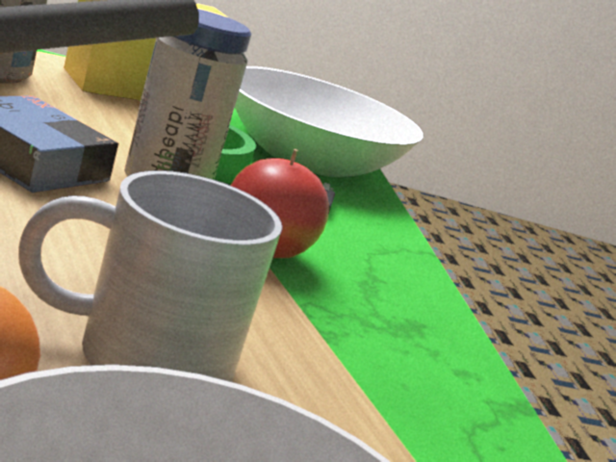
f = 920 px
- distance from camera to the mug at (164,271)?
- 385 mm
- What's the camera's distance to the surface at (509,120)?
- 3945 mm
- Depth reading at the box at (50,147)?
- 567 mm
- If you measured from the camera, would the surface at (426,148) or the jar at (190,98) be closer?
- The jar at (190,98)
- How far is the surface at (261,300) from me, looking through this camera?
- 528 mm
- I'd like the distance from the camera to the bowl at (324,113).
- 882 mm
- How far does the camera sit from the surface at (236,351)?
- 421 mm
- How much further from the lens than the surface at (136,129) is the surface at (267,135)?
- 136 mm
